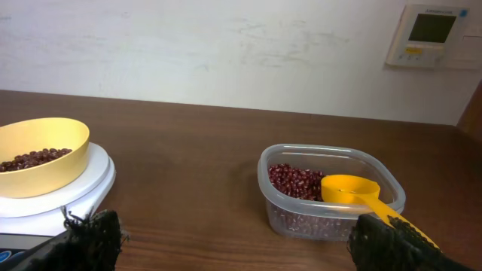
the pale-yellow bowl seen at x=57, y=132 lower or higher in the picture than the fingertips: Higher
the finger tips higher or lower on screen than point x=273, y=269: Higher
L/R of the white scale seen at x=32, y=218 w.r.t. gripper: Left
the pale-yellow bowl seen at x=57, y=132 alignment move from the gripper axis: Left 25 centimetres; down 6 centimetres
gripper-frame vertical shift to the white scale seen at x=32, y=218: Down 12 centimetres
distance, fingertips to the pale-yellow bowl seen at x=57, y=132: 35 centimetres
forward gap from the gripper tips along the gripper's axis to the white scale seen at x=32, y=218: 13 centimetres
